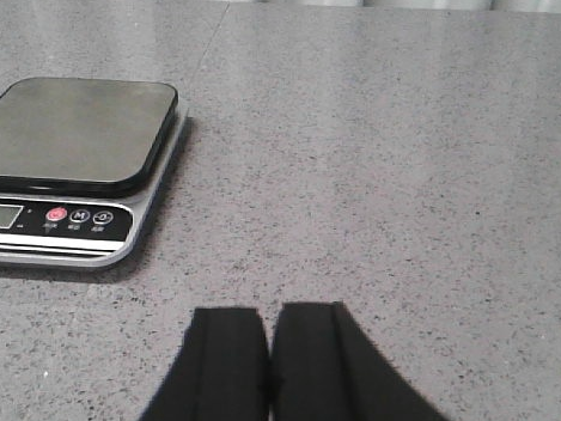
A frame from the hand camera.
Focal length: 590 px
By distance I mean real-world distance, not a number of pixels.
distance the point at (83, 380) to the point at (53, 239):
3.6 inches
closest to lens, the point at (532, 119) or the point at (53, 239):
The point at (53, 239)
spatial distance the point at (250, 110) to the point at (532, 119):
9.6 inches
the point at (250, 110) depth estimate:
20.5 inches
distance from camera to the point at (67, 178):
14.5 inches
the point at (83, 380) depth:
11.6 inches
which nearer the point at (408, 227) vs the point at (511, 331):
The point at (511, 331)
